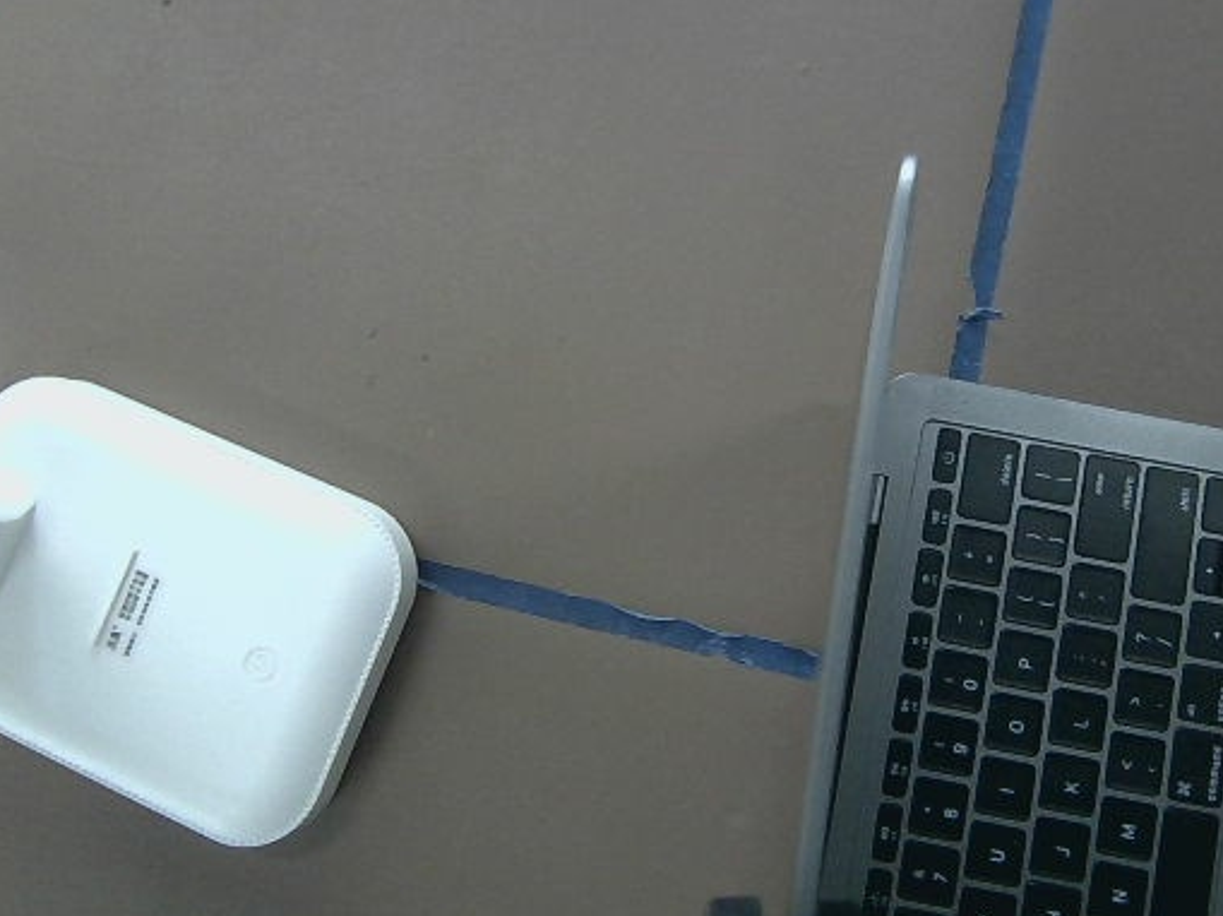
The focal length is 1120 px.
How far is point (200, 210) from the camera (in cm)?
42.1
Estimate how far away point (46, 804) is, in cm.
39.4
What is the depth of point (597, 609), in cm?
38.1
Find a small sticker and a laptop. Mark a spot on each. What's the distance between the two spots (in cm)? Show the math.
Small sticker: pixel (138, 592), depth ≈ 37.9 cm
Laptop: pixel (1147, 691), depth ≈ 30.3 cm
Difference across the image ≈ 31.3 cm
Depth difference = 37.9 − 30.3 = 7.6 cm
Total distance = √(difference across the image² + depth difference²) = √(31.3² + 7.6²) = 32.2 cm
